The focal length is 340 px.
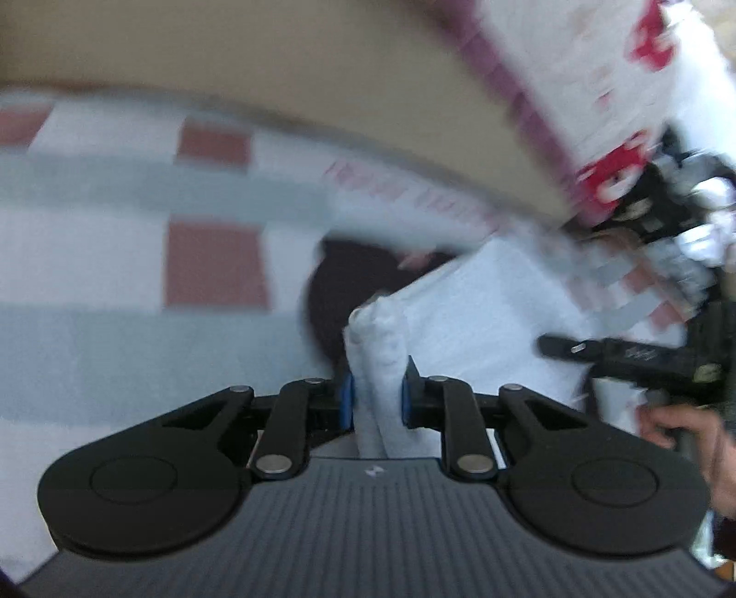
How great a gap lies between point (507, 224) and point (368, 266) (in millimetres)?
346

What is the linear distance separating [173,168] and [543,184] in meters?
0.617

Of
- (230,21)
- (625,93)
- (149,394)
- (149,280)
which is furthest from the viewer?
(625,93)

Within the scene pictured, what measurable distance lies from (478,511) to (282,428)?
1.83 inches

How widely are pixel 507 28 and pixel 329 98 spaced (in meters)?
0.223

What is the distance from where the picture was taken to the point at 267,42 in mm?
247

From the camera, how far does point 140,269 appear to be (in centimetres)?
16.3

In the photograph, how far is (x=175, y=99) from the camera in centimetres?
25.9

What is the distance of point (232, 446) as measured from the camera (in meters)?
0.071

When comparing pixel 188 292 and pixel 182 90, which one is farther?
pixel 182 90

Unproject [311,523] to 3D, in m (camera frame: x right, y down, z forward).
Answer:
(-0.010, 0.039, 0.047)

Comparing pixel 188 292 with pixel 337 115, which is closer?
pixel 188 292

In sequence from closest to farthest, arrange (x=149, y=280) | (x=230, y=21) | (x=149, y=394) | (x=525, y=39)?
(x=149, y=394), (x=149, y=280), (x=230, y=21), (x=525, y=39)

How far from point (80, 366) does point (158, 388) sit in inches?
1.70

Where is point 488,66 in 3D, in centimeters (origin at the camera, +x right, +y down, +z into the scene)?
(14.0, -26.4, 32.7)

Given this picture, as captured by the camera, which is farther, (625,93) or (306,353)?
(625,93)

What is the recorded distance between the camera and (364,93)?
0.332 m

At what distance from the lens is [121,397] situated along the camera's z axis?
4.81 inches

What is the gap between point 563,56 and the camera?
32.5 centimetres

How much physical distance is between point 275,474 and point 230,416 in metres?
0.024

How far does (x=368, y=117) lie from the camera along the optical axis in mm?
365

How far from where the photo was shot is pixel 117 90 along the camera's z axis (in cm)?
21.8

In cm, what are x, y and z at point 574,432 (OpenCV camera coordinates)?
(4.8, 3.3, 6.5)
